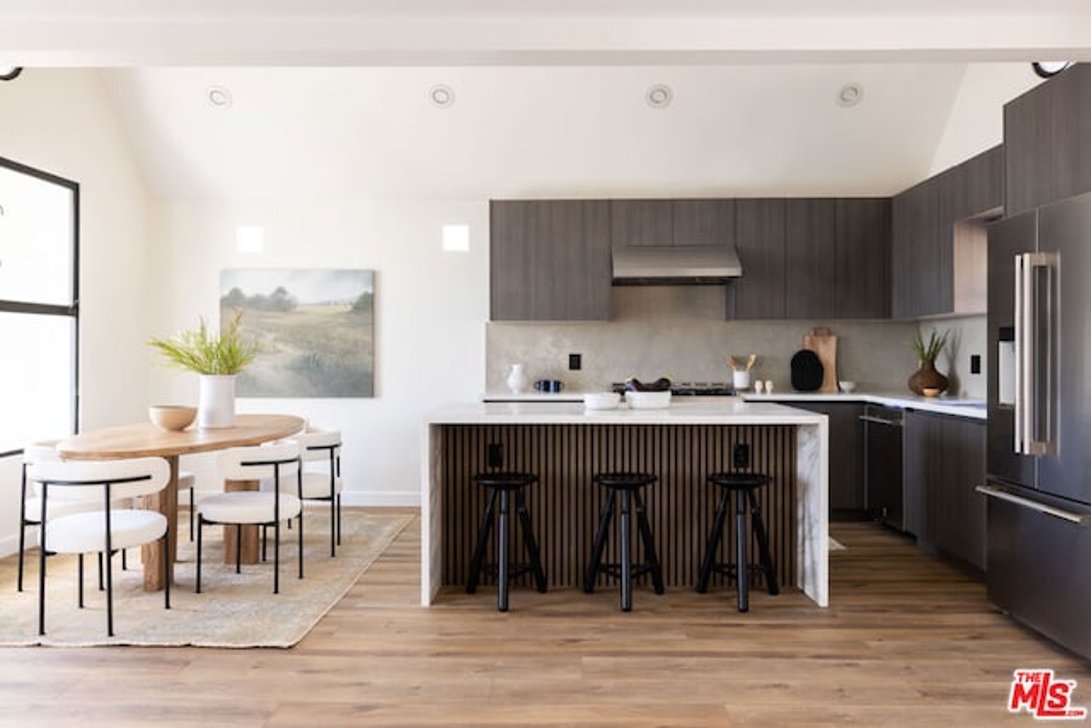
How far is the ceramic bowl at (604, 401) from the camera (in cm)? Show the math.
Opposite edges: (583, 402), (621, 400)
True size ≈ 19.4 cm
Size in the image = √((621 − 583)² + (402 − 400)²) = 38 px
Focal length ≈ 820 px
Distance from the camera = focal length × true size ÷ size in the image = 820 × 19.4 ÷ 38 = 418.6 cm
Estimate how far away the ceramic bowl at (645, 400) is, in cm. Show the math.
Opposite edges: (626, 399), (671, 399)
True size ≈ 22.9 cm
Size in the image = 671 − 626 = 45 px
Distance from the camera = focal length × true size ÷ size in the image = 820 × 22.9 ÷ 45 = 417.3 cm
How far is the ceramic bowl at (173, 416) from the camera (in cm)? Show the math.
Opposite edges: (148, 414), (197, 414)
True size ≈ 26.2 cm
Size in the image = 197 − 148 = 49 px
Distance from the camera = focal length × true size ÷ size in the image = 820 × 26.2 ÷ 49 = 438.4 cm
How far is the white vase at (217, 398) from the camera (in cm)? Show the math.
Opposite edges: (216, 374), (216, 428)
True size ≈ 29.7 cm
Size in the image = 428 − 374 = 54 px
Distance from the camera = focal length × true size ÷ size in the image = 820 × 29.7 ÷ 54 = 451.0 cm
